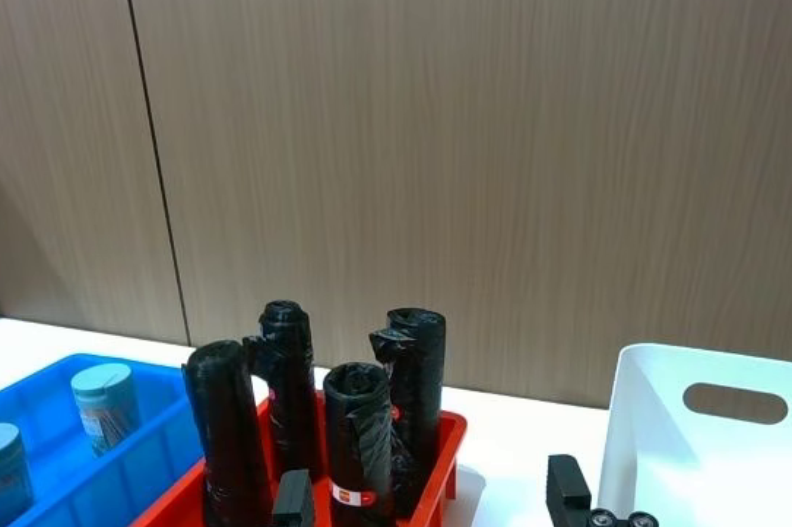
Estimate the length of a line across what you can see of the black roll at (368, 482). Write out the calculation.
True size ~ 3.7 cm
Endpoints: (330, 484), (390, 481)
Size in pixels = sqrt((390 - 330)**2 + (484 - 481)**2) = 60 px
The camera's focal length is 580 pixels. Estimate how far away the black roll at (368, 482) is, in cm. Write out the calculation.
Distance from the camera = focal length * true size / size in pixels = 580 * 3.7 / 60 = 35.8 cm
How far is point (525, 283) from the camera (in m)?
0.598
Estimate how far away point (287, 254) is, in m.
0.673
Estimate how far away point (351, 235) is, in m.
0.639
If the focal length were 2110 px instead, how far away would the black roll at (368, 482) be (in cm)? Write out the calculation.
Distance from the camera = focal length * true size / size in pixels = 2110 * 3.7 / 60 = 130.1 cm
